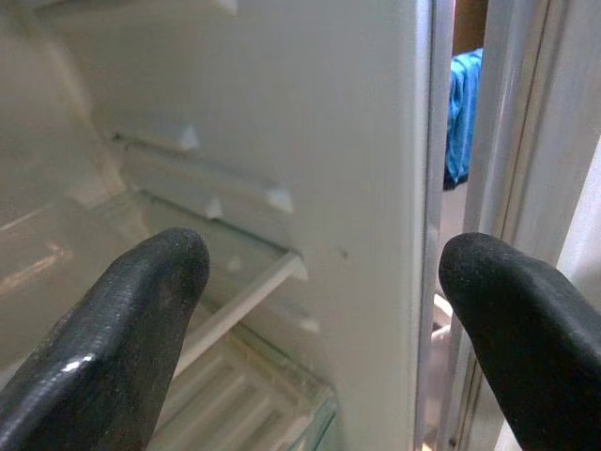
[request] Find the depth of point (155, 268).
a: 1.6 in b: 2.9 in
[reply] b
[request] Give me the depth of point (343, 16).
a: 5.3 in b: 11.3 in
[reply] a
[request] depth of point (91, 115)
a: 3.7 in b: 13.2 in c: 5.7 in d: 8.6 in
[reply] b
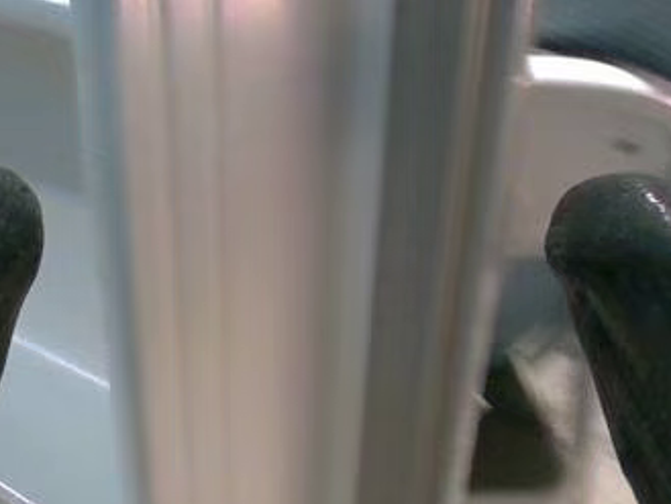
[request] Find the depth of point (223, 54).
a: 13.0 in b: 6.3 in
[reply] b
[request] Give me the depth of point (172, 421).
a: 7.9 in b: 11.6 in
[reply] a
[request] depth of point (627, 213)
a: 1.7 in b: 0.8 in c: 3.7 in
[reply] c
